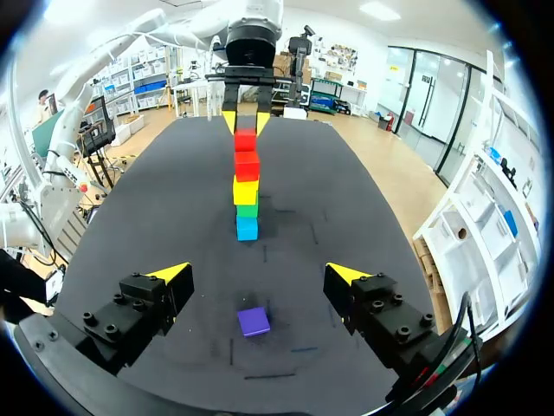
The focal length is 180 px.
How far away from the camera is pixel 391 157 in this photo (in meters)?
2.39

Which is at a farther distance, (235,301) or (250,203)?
(250,203)

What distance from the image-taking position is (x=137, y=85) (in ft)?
9.86

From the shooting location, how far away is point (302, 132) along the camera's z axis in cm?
61.2

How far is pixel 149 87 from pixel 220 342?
189.22 inches

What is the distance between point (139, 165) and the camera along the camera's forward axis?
418mm

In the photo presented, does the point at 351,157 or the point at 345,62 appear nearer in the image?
the point at 351,157

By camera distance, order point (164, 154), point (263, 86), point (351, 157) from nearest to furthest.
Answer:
point (263, 86), point (164, 154), point (351, 157)

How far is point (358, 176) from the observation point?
439mm

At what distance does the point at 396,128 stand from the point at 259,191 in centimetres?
487.2

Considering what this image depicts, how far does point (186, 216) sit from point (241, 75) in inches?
9.91

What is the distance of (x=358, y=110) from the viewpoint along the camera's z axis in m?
3.98

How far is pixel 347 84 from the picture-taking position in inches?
142.92

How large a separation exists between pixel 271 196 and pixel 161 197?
8.97 inches

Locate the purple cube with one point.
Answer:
(254, 322)

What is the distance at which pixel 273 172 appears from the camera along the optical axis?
0.42m

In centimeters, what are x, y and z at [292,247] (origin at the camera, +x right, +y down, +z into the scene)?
(4.2, 7.1, 27.8)

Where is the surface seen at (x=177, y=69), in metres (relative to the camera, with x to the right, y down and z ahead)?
(-1.177, -1.770, 1.758)
